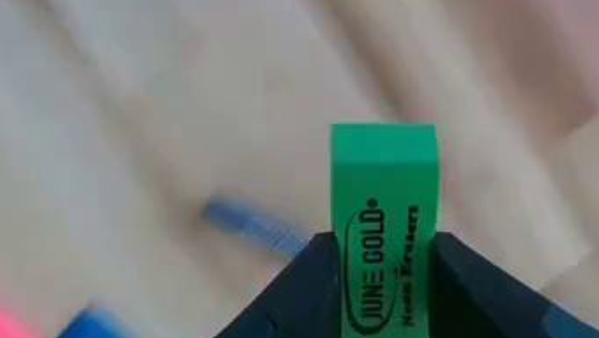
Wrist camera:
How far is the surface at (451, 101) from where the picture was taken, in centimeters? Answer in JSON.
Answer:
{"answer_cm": 24.5}
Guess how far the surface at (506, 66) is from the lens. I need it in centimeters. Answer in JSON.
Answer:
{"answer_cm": 24.7}
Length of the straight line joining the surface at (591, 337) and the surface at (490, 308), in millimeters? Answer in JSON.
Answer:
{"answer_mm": 12}
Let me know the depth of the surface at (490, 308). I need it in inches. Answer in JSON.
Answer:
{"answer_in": 2.9}
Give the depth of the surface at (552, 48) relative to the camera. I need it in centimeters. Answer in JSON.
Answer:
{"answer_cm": 24.8}
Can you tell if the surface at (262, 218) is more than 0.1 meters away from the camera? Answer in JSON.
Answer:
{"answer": true}
